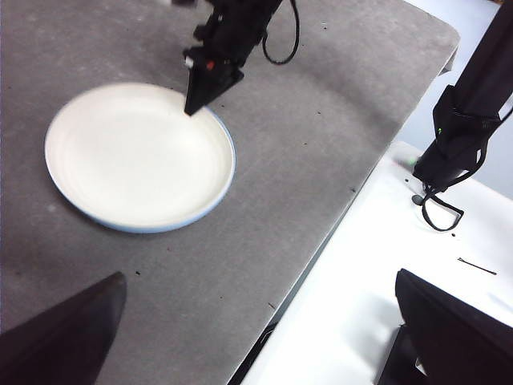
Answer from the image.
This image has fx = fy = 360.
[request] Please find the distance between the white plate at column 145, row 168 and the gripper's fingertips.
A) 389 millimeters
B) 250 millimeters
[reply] A
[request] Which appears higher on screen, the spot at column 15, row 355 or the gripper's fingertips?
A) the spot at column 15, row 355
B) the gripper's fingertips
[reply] B
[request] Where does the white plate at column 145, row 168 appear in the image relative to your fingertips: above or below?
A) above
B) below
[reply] A
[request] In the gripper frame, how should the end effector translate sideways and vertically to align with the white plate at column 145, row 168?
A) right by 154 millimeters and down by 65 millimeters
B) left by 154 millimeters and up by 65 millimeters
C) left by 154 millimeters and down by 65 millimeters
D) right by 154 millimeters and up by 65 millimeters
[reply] C
